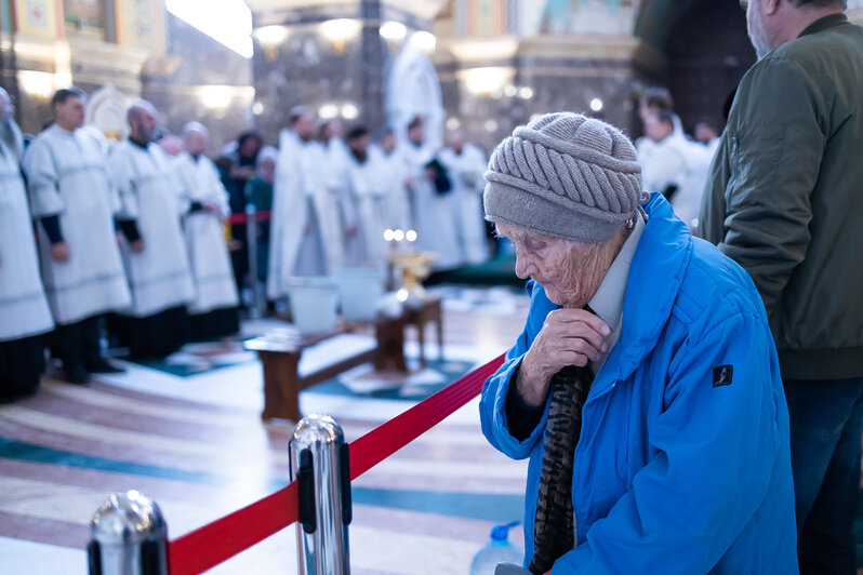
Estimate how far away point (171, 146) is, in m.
7.07
